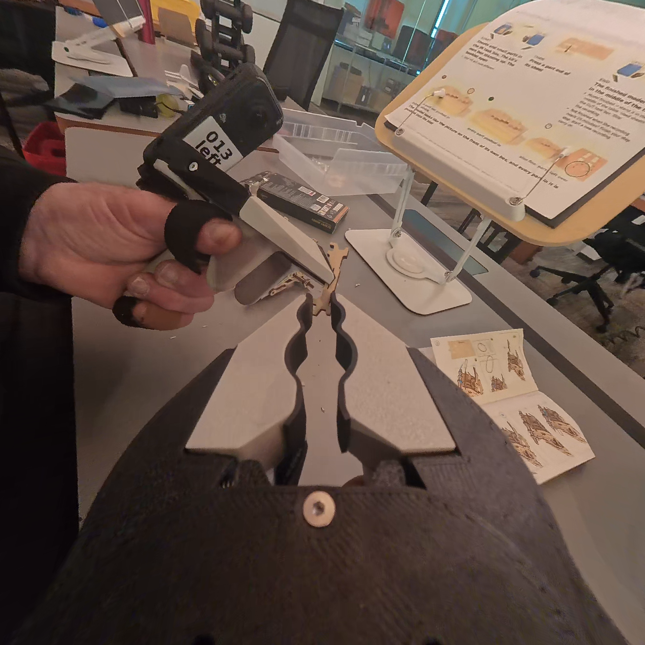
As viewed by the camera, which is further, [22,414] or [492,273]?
[492,273]

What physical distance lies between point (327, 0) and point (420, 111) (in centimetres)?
548.5

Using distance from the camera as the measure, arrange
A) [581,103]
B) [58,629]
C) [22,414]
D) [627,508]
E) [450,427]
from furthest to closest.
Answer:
[581,103], [627,508], [22,414], [450,427], [58,629]

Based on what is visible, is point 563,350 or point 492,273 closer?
point 563,350

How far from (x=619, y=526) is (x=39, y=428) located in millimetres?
522

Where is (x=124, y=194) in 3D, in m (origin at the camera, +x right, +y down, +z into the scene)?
(-0.118, -0.076, 0.161)

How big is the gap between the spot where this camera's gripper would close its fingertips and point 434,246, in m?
0.523

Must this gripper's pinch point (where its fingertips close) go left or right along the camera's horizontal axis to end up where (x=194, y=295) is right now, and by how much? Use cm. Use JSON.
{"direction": "left", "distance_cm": 9.2}

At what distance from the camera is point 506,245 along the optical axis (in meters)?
1.846

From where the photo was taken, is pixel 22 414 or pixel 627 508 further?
pixel 627 508

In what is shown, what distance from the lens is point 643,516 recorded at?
0.939 ft

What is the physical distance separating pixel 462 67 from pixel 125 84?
672 millimetres

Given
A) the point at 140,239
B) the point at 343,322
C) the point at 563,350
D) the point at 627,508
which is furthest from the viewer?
the point at 563,350

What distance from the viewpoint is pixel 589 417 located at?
36.6cm

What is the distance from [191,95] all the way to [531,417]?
953 millimetres

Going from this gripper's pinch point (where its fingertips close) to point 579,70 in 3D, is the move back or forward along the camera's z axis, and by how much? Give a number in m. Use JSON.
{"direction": "forward", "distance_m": 0.182}

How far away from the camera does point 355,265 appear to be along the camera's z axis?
45.4 centimetres

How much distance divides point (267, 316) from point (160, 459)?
26.8 cm

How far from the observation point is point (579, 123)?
318mm

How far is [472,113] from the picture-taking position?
0.371m

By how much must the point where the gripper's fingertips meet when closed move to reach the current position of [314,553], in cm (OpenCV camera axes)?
(-0.2, 5.2, -10.8)

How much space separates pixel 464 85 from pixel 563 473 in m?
0.515

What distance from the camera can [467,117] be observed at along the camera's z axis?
14.65 inches

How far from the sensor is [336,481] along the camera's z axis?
0.227 metres

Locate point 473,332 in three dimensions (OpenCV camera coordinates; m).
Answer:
(0.235, 0.016, 0.422)

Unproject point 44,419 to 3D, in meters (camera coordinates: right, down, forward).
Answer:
(-0.205, 0.071, 0.199)

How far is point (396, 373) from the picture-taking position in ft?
0.278
